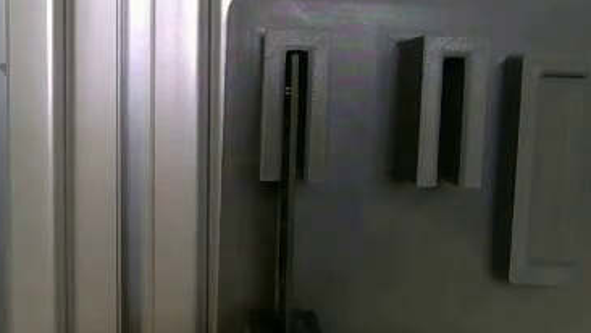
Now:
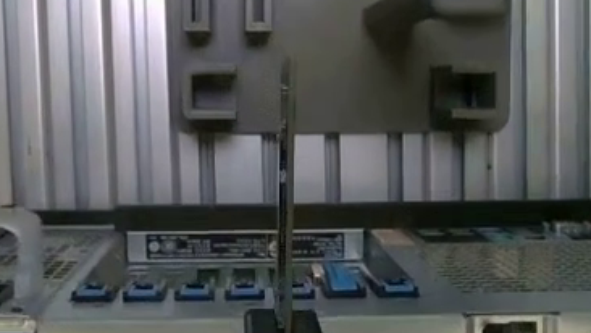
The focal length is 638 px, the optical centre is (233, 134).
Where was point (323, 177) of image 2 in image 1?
out of view
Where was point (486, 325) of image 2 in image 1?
out of view
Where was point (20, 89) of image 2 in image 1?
out of view
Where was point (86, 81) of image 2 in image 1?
out of view
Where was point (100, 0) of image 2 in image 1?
out of view
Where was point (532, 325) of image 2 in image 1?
out of view
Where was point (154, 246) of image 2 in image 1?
out of view
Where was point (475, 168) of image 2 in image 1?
out of view
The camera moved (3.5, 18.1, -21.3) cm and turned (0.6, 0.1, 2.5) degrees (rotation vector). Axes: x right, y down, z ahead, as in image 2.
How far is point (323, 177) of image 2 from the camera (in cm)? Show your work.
Match in image 1: out of view, so can't triangulate
Depth ≈ 40.0 cm
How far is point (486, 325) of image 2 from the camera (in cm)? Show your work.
Match in image 1: out of view, so can't triangulate
Depth ≈ 23.1 cm
